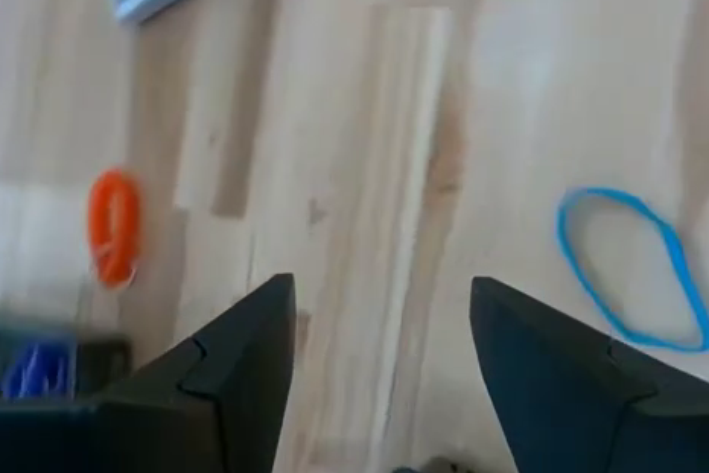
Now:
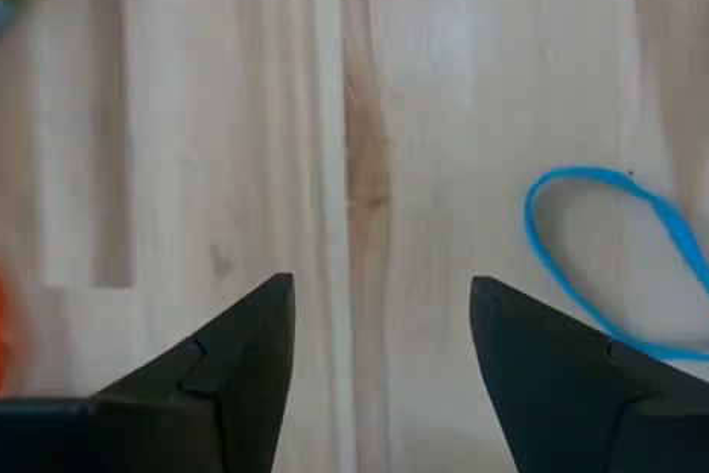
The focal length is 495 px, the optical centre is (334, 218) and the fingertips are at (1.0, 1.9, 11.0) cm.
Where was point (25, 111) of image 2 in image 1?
[182, 69]
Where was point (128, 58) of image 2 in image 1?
[273, 42]
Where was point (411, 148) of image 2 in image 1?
[483, 152]
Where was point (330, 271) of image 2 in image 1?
[401, 235]
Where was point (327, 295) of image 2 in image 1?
[395, 253]
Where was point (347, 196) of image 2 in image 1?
[426, 180]
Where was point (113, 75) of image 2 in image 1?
[258, 53]
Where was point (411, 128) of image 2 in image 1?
[486, 136]
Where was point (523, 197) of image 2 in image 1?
[559, 203]
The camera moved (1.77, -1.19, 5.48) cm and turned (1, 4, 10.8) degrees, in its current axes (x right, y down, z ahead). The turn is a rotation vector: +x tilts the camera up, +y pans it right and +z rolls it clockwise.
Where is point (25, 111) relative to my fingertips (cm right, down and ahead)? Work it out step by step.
In image 1: (182, 69)
Lens distortion: small
Without the rotation = (182, 69) rotated by (-1, -4, -10.8) degrees = (119, 110)
Shift in x = 119 - 25 = 94 px
Pixels from centre = 119 - 334 = -215 px
Depth = (focal length × move right - pixels from centre × move ahead) / shift = (495 × 1.77 - (-215) × 5.48) / 94 = (876.15 - (-1178.2)) / 94 = 2054.35 / 94 = 21.9 cm
Right of the camera ≈ -13.9 cm
Down from the camera ≈ -4.8 cm
Offset = (right, down, depth) - fingertips = (-13.9, -4.8, 21.9) - (1.0, 1.9, 11.0) = (-14.9, -6.7, 10.9) cm
Is that point where the fingertips would close? no
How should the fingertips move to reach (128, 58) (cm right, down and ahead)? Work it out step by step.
In image 1: (273, 42)
Lens distortion: small
Without the rotation = (273, 42) rotated by (-1, -4, -10.8) degrees = (207, 67)
Shift in x = 207 - 128 = 79 px
Pixels from centre = 207 - 334 = -127 px
Depth = (focal length × move right - pixels from centre × move ahead) / shift = (495 × 1.77 - (-127) × 5.48) / 79 = (876.15 - (-695.96)) / 79 = 1572.11 / 79 = 19.9 cm
Right of the camera = (x - centre x) × depth / focal length = (128 - 334) × 19.9 / 495 = -8.3 cm
Down from the camera = (y - centre y) × depth / focal length = (58 - 218) × 19.9 / 495 = -6.4 cm
Offset = (right, down, depth) - fingertips = (-8.3, -6.4, 19.9) - (1.0, 1.9, 11.0) = (-9.3, -8.3, 8.9) cm
Is that point where the fingertips would close? no
